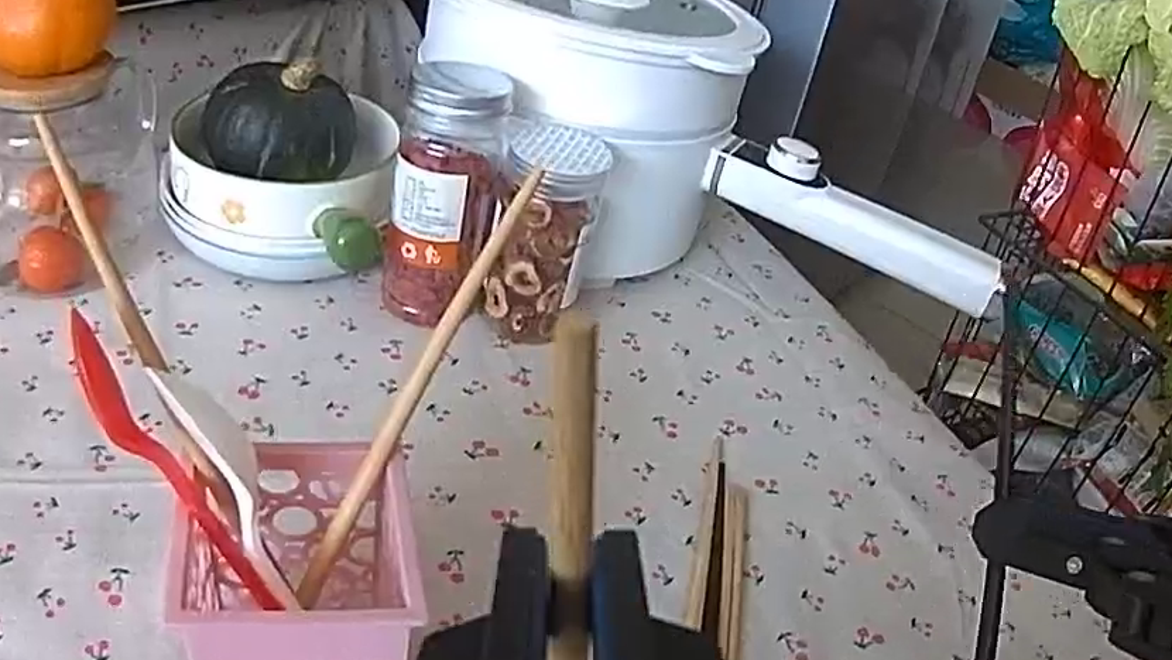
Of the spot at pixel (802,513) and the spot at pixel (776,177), the spot at pixel (776,177) is higher.
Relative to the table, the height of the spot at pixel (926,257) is 3.8 inches.
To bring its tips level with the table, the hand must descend 7.9 inches.
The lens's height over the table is 12.0 inches.
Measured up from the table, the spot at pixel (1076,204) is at 5.7 inches.
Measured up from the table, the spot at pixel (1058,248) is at 4.3 inches.
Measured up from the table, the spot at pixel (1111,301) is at 3.9 inches.
